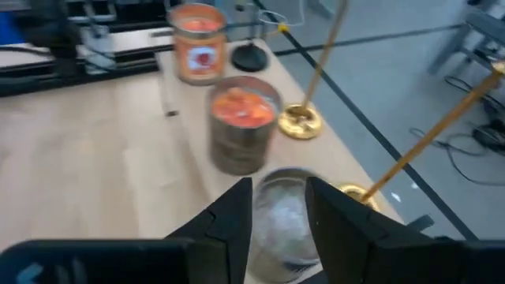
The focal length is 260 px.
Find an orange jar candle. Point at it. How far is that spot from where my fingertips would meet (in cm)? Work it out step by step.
Where the fingertips would meet: pixel (278, 186), depth ≈ 10.9 cm
Orange jar candle: pixel (197, 20), depth ≈ 34.8 cm
Forward = object depth - fingertip depth = 34.8 - 10.9 = 23.9 cm
Right of the fingertips ≈ -8.7 cm
Down from the fingertips ≈ -18.8 cm
Total distance = √(forward² + right² + down²) = √(23.9² + (-8.7)² + (-18.8)²) = 31.6 cm
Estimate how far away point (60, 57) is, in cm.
50.7
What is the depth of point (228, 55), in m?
0.44
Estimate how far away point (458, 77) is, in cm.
236.3
